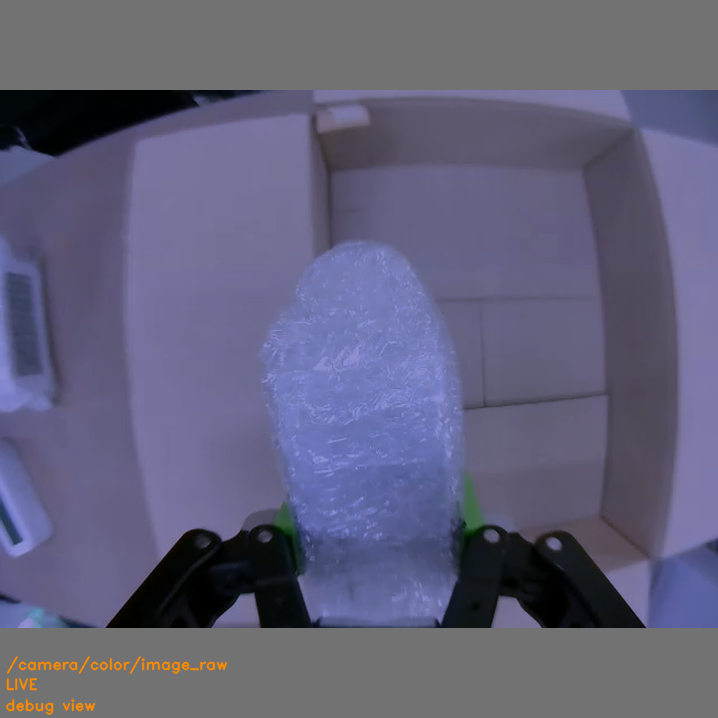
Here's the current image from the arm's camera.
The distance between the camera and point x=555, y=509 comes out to 34.2 centimetres.
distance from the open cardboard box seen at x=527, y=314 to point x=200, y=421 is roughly 27.4 centimetres
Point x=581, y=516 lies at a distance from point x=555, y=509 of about 3.3 centimetres.
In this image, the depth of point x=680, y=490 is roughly 23.3 centimetres.
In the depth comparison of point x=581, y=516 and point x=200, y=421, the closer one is point x=200, y=421.
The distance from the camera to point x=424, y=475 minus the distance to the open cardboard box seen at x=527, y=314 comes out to -22.7 centimetres.
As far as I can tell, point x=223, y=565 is 9.8 centimetres from the camera.
